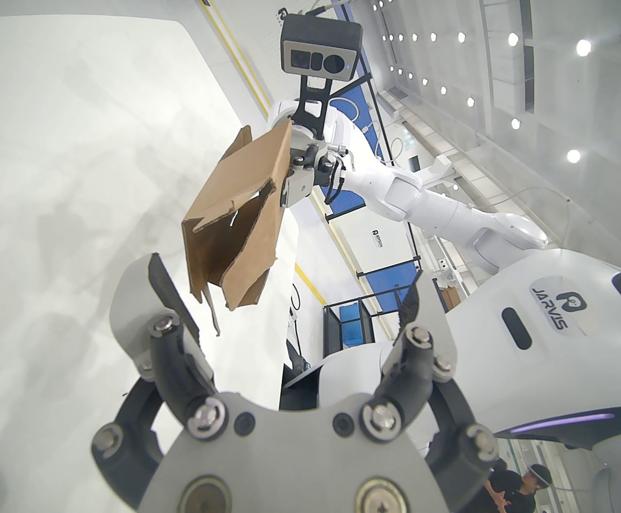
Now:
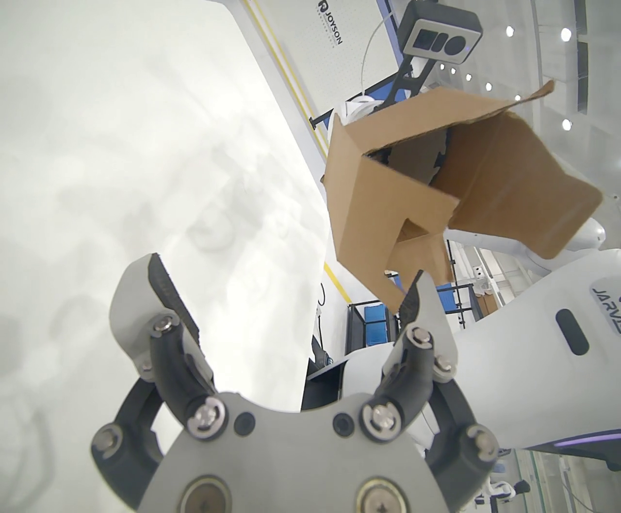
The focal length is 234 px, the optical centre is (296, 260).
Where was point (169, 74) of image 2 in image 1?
[121, 101]
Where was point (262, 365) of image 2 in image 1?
[235, 385]
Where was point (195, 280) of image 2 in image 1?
hidden
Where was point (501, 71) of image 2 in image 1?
[454, 75]
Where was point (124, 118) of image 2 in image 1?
[76, 154]
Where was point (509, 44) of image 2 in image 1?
[461, 49]
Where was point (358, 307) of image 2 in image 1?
[333, 308]
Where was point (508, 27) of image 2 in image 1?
[460, 33]
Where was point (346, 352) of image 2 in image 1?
[324, 355]
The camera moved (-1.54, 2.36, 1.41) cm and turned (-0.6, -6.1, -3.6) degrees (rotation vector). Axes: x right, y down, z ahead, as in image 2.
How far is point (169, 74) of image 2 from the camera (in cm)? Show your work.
Same point in image 1: (121, 101)
Lens distortion: too large to triangulate
Depth ≈ 29.5 cm
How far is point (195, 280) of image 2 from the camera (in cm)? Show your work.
Same point in image 1: hidden, so can't triangulate
Depth ≈ 26.5 cm
